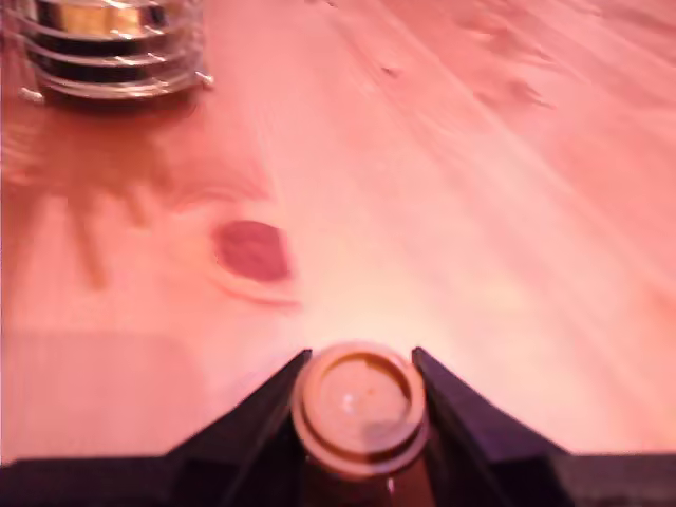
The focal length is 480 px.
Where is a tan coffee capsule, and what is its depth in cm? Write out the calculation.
Location: (357, 400)
Edges: (351, 342), (367, 478)
Apparent size = √((367 - 351)² + (478 - 342)²) = 137 px
Actual size ≈ 2.8 cm
Distance = focal length · actual size / apparent size = 480 · 2.8 / 137 = 9.8 cm
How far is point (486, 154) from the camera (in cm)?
24.0
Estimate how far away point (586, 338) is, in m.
0.16
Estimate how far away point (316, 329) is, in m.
0.15
